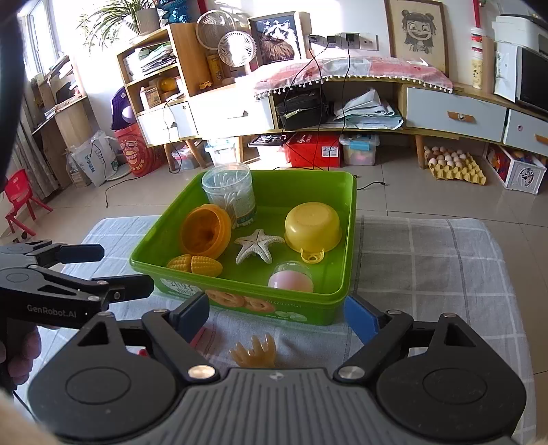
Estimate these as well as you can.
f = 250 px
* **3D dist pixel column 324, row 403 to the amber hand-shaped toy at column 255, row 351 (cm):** 17.7
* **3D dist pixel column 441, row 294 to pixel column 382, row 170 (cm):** 89.0
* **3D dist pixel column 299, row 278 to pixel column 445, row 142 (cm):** 123.7
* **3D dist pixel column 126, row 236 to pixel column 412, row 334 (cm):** 48.3
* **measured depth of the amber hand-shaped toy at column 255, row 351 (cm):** 20.9
